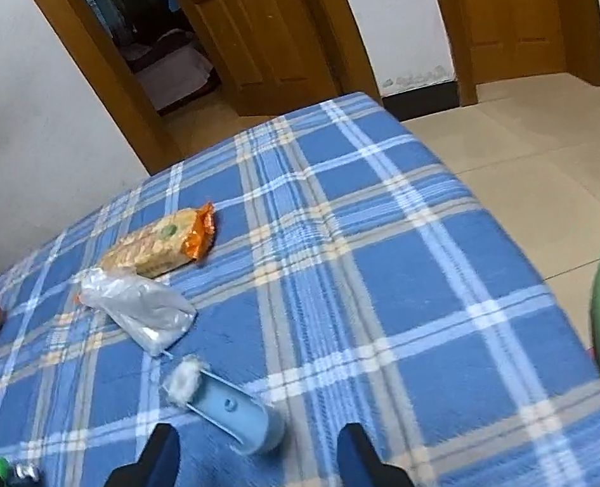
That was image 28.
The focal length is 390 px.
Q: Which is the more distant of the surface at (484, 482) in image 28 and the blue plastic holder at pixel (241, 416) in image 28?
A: blue plastic holder at pixel (241, 416) in image 28
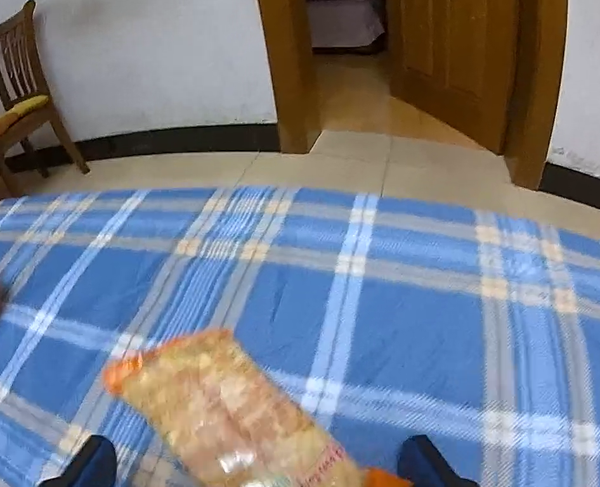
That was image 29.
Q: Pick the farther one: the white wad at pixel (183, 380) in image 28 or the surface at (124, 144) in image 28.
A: surface at (124, 144) in image 28
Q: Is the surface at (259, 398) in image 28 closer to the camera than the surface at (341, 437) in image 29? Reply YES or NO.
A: NO.
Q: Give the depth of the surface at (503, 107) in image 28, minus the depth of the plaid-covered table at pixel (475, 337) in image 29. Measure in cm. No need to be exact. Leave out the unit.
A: 131
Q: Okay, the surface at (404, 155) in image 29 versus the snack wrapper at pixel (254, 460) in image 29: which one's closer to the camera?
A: snack wrapper at pixel (254, 460) in image 29
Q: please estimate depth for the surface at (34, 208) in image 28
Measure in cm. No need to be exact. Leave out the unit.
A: 147
